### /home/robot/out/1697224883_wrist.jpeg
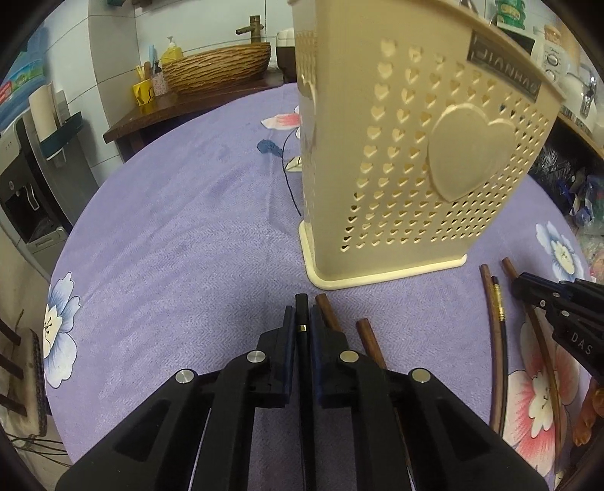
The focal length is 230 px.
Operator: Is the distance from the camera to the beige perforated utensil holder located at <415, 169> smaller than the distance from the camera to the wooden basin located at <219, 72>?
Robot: yes
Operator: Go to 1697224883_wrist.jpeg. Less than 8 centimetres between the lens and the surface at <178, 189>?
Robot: no
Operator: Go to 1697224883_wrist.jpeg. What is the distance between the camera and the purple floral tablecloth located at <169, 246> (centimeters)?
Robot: approx. 16.2 centimetres
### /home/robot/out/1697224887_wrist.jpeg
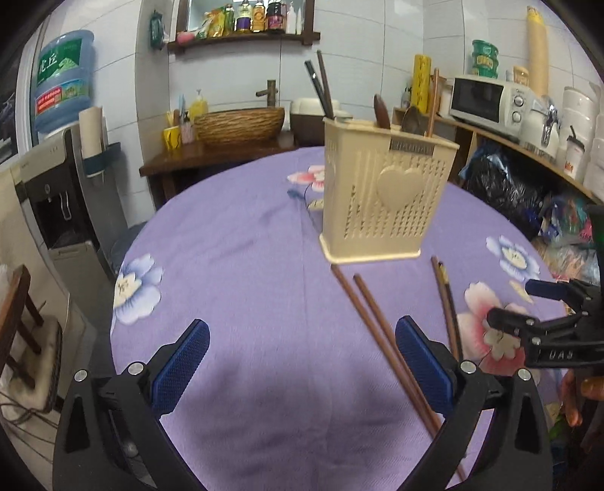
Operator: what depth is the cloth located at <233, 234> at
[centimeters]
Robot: approx. 30.6 centimetres
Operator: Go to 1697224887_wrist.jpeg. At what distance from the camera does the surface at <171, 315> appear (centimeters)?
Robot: approx. 19.5 centimetres
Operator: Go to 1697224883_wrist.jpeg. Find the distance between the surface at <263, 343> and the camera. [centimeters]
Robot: approx. 8.7 centimetres
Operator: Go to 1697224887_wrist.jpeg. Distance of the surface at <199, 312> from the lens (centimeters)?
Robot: approx. 20.3 centimetres
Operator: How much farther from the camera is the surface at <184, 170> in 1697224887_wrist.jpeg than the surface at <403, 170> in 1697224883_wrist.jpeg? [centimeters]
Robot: 70.8 centimetres
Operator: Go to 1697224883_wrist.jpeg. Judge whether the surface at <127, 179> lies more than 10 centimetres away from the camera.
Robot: yes
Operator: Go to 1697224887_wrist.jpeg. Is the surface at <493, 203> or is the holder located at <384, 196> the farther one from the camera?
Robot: the surface at <493, 203>
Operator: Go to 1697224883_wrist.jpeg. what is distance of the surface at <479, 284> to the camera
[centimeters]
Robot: approx. 14.5 centimetres
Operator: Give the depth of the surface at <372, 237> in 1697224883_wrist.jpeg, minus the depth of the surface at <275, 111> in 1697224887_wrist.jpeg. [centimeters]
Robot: -63.5 centimetres
